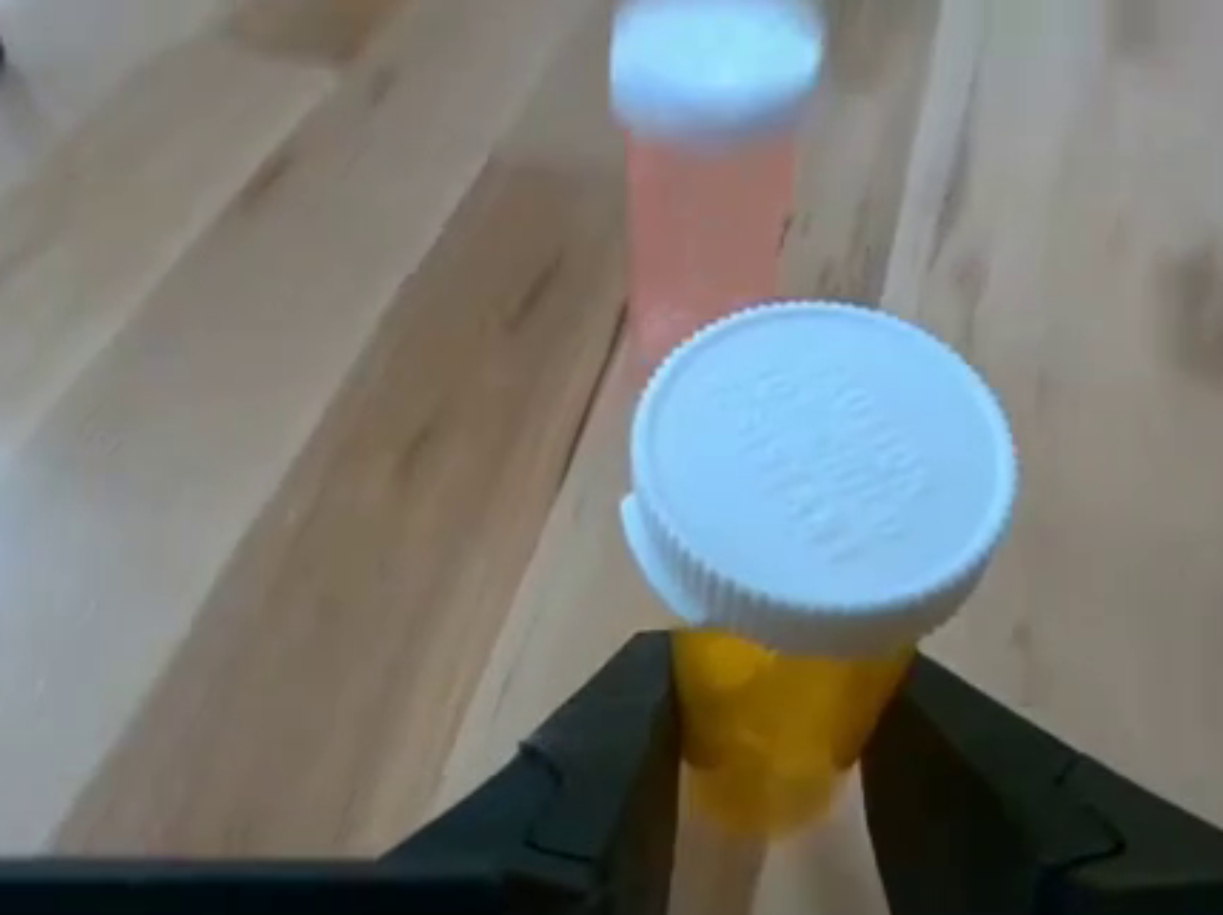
Measure the pink bottle at pixel [714, 58] to the white cap at pixel [822, 451], straight line.
=> 74 mm
Before I do anything, I need to know how wide the white cap at pixel [822, 451] is.
=> 26 mm
Could you estimate how far the pink bottle at pixel [714, 58] is from the camera?
=> 114 mm
